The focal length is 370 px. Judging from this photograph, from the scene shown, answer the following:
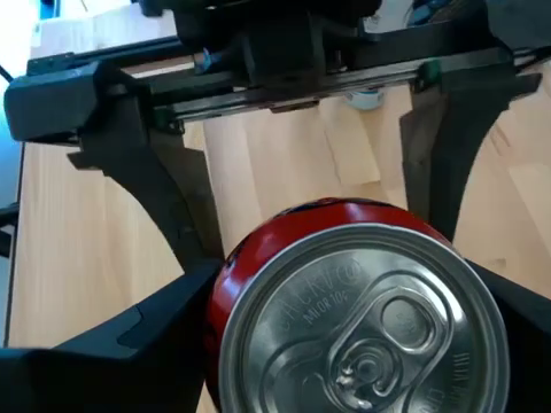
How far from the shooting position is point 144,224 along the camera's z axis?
368 mm

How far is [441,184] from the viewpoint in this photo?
0.423ft

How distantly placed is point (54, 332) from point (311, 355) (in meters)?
0.345

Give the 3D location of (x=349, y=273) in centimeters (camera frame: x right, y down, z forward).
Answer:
(1.4, 1.2, 6.9)

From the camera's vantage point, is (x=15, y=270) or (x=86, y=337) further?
(x=15, y=270)

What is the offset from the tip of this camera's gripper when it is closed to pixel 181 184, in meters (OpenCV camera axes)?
(-0.047, -0.028, 0.021)

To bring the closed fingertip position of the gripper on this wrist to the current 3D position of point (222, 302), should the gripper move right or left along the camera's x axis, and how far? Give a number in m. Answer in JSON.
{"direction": "left", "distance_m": 0.025}

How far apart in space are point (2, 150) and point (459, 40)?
1.891 m

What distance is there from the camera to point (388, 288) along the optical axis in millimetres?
68

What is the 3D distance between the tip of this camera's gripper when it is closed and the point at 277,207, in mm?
305

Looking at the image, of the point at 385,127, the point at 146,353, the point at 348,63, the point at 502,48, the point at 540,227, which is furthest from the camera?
the point at 385,127

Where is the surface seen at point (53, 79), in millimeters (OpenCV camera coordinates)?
(-70, -40, 119)

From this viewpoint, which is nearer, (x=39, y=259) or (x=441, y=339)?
(x=441, y=339)

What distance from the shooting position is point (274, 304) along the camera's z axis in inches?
2.68

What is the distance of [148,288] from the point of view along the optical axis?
341 mm

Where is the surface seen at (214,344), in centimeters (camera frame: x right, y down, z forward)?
(-1.2, 2.7, 7.3)

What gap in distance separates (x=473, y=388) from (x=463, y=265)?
0.074 feet

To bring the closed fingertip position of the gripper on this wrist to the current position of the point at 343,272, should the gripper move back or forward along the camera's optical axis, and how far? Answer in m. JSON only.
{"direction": "back", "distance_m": 0.040}

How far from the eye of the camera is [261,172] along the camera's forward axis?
43.3cm

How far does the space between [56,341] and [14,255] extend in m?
0.105

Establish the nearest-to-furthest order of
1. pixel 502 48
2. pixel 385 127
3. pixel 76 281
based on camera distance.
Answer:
pixel 502 48, pixel 76 281, pixel 385 127

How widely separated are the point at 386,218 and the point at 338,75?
74 mm

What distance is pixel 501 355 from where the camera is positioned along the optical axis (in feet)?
0.219

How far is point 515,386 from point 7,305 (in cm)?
41.5

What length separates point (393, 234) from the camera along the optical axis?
0.069 m

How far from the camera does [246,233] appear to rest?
0.403m

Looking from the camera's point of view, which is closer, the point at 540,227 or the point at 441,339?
the point at 441,339
